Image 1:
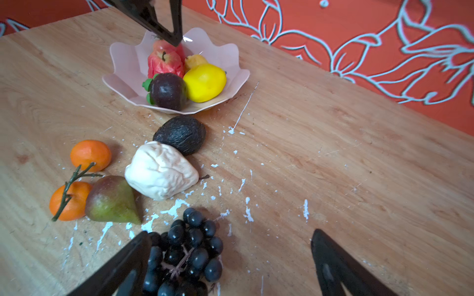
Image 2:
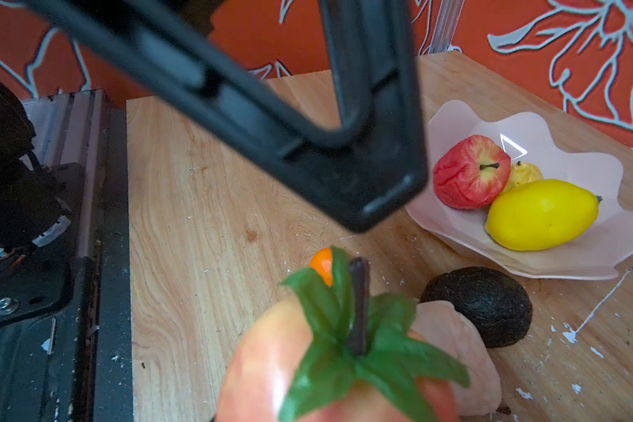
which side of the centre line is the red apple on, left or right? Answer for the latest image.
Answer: right
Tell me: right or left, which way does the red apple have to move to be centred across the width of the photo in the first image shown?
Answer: right
